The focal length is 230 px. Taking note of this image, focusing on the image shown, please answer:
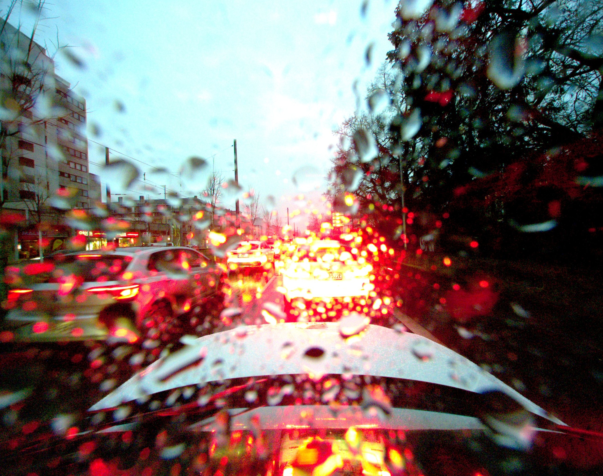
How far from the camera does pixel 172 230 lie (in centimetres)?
6140

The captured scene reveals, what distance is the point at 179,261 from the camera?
415 centimetres

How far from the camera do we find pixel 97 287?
2.77m

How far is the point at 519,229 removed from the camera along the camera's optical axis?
622 centimetres

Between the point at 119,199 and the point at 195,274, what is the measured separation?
36.4 metres

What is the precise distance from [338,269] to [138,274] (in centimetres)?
319

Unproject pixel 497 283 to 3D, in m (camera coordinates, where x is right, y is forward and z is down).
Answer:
(4.66, 5.49, 1.12)

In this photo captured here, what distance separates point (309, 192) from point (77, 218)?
37.3m

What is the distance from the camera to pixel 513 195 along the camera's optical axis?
6612 mm

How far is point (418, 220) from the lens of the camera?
13.8 meters

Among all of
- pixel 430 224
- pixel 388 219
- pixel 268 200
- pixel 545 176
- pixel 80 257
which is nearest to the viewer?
pixel 80 257

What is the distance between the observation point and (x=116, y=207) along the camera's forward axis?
31311mm

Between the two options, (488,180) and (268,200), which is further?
(268,200)

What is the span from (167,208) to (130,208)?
522 cm

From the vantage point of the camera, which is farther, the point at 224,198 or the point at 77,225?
the point at 77,225

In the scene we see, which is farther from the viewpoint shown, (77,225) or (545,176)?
(77,225)

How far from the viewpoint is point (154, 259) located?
3.44m

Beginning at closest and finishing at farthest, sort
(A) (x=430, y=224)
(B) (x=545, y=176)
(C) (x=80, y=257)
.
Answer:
1. (C) (x=80, y=257)
2. (B) (x=545, y=176)
3. (A) (x=430, y=224)

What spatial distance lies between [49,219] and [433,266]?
47215 mm

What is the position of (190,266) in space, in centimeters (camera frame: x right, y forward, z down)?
(-223, 439, 57)

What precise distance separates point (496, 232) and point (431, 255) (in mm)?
2120

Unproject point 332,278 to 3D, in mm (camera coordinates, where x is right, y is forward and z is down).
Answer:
(519, 4311, 793)

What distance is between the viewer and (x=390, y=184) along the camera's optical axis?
1512 centimetres
